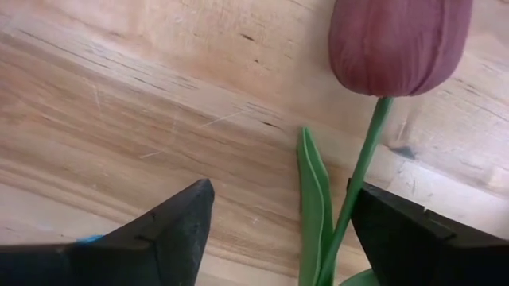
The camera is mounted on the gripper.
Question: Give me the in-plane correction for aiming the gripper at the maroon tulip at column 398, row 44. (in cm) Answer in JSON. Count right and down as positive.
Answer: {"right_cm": 2.9, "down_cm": -5.7}

